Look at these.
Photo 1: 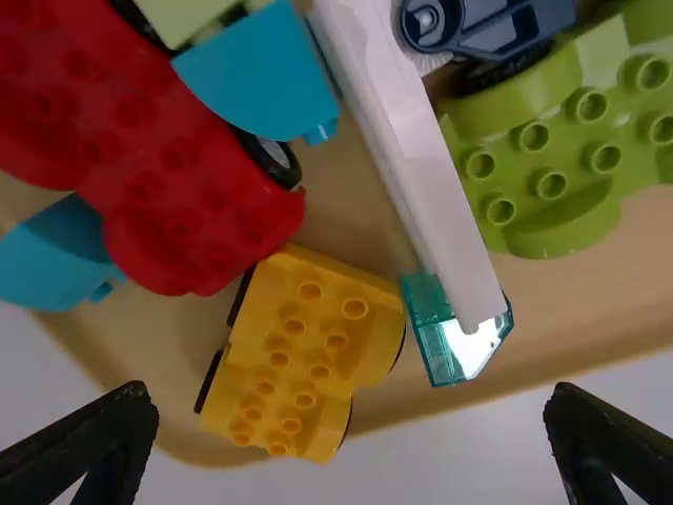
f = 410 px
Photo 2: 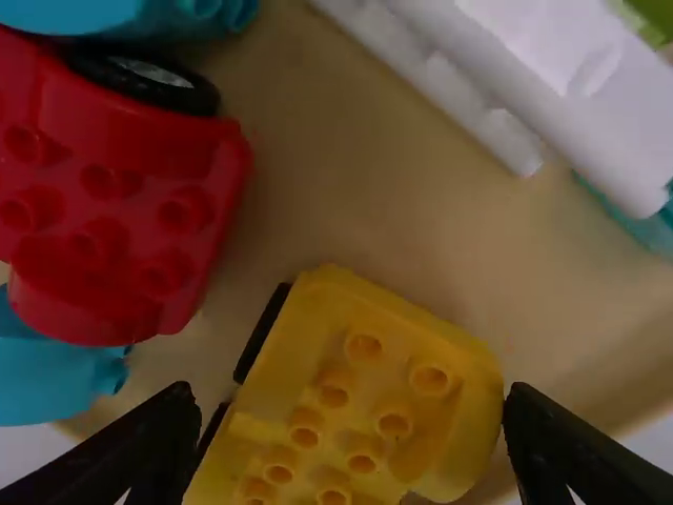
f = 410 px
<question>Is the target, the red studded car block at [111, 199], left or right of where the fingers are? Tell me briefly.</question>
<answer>The answer is left.</answer>
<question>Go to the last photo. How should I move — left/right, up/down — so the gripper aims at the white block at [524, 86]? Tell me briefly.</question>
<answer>Go 22 mm to the right and 69 mm up.</answer>
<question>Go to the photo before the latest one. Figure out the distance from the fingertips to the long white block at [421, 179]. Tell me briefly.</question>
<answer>Approximately 61 mm.</answer>
